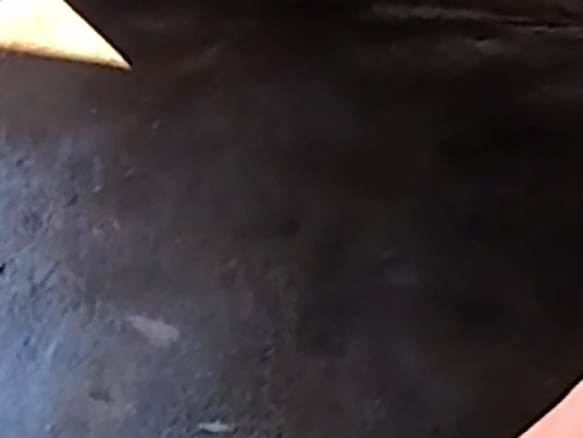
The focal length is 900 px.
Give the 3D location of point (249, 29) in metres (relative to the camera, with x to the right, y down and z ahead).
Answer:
(-0.078, -0.341, 1.642)

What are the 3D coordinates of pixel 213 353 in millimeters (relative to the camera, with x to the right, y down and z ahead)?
(-91, 157, 1049)

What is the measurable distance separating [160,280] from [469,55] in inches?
30.64

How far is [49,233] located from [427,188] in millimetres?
529

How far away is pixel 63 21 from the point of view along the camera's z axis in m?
1.618

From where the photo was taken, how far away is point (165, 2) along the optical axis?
1.728 metres

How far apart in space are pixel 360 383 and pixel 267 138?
483 millimetres

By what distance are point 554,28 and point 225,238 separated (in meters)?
0.871

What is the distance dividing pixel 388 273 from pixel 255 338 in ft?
0.632

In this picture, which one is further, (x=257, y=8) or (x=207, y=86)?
(x=257, y=8)

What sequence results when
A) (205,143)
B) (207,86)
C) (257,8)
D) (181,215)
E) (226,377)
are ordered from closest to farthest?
(226,377), (181,215), (205,143), (207,86), (257,8)

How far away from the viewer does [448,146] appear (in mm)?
1384

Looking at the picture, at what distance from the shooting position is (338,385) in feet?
3.322

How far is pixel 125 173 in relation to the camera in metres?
1.313

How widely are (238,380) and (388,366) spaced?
0.169 meters

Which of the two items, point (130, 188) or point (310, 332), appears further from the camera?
point (130, 188)

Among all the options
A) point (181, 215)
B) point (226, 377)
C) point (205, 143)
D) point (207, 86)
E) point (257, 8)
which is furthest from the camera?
point (257, 8)

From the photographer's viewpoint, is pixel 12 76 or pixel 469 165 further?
pixel 12 76

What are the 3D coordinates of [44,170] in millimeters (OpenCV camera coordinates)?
(-366, -72, 1309)

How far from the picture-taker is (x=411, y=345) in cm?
103.7

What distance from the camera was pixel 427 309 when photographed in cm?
107.8

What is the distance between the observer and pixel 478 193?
1.278 meters

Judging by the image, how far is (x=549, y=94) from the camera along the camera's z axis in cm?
153.4
